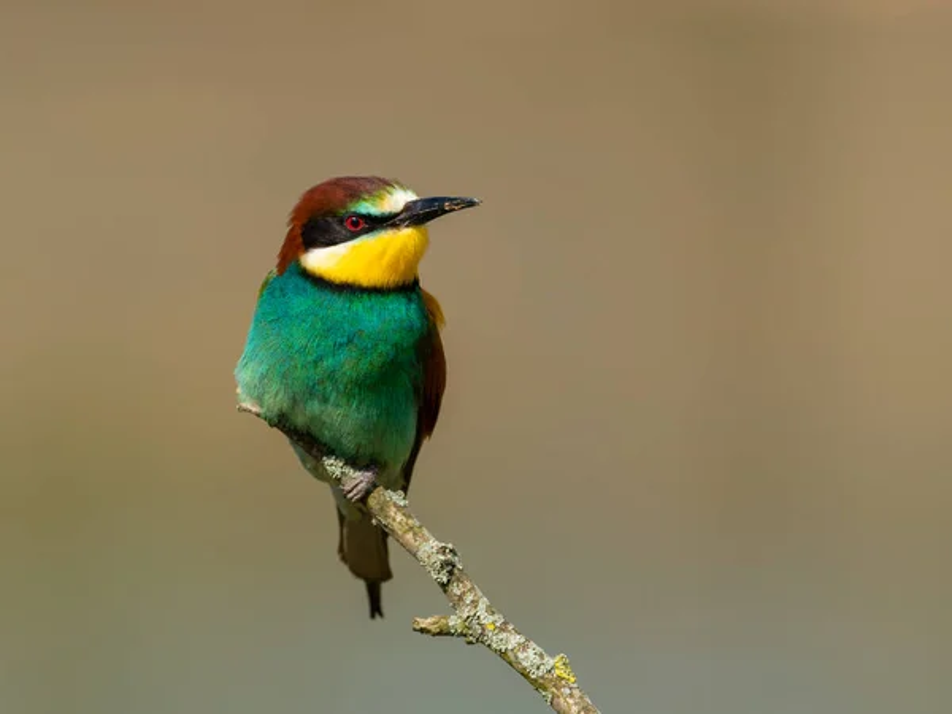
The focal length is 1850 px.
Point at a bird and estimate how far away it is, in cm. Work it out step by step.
Pixel: (353, 348)
Opposite edges: (353, 176), (372, 618)
Span in pixels = sqrt((372 - 353)**2 + (618 - 176)**2) = 442 px
True span ~ 16.5 cm
Depth = focal length * true span / span in pixels = 1850 * 16.5 / 442 = 69.1 cm
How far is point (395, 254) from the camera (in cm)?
68.3
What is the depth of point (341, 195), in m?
0.683
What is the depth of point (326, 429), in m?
0.692
